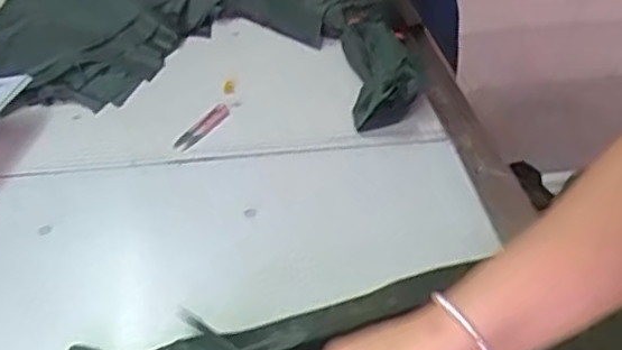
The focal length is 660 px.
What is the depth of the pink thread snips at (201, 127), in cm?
85.8
